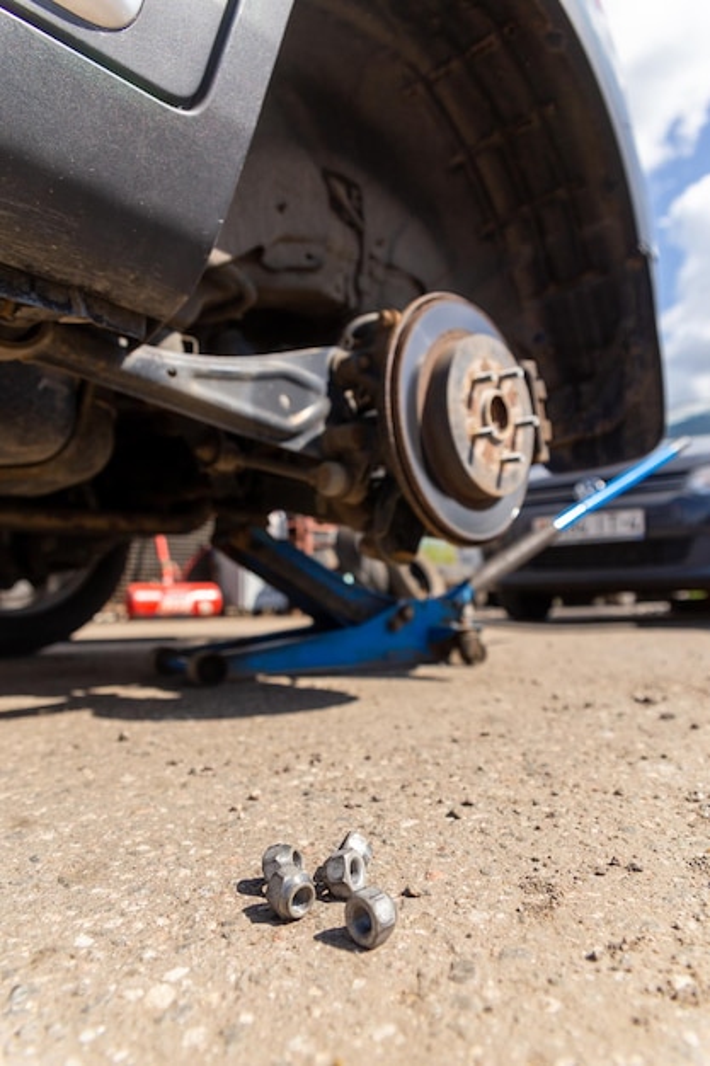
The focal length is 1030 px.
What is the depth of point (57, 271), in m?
0.88
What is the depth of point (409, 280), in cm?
138.0
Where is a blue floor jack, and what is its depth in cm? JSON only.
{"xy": [370, 612], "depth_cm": 157.8}
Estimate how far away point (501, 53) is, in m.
1.19
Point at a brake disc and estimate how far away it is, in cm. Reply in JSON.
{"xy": [458, 419], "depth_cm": 115.9}
